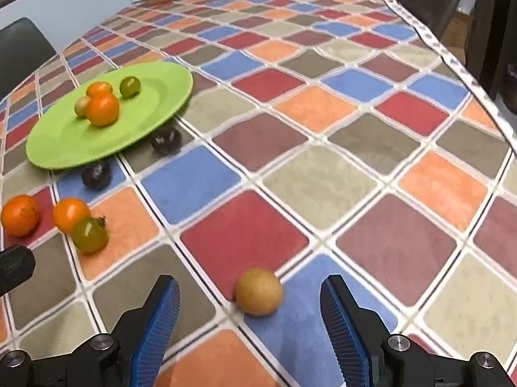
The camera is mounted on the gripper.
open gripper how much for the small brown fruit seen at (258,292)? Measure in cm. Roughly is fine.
3
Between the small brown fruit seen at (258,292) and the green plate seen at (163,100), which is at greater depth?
green plate
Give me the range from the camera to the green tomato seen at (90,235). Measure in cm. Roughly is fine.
20
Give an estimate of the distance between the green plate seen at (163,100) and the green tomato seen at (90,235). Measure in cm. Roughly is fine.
19
